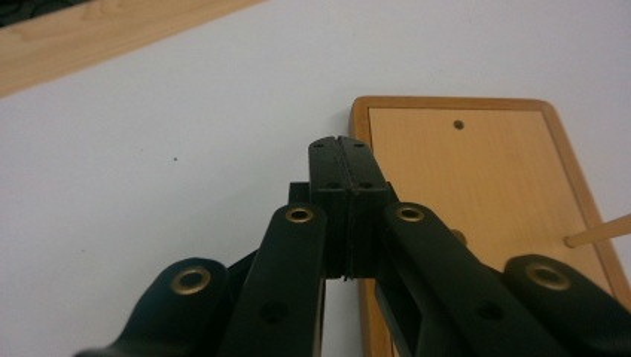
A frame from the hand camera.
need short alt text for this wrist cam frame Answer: Closed black gripper over a wooden pegboard
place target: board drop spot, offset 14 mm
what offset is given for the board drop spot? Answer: The offset for the board drop spot is 14 mm.
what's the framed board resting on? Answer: a plain white surface
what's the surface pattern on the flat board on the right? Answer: fine light wood grain
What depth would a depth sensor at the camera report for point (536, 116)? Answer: The distance between the lens and point (536, 116) is 193mm.
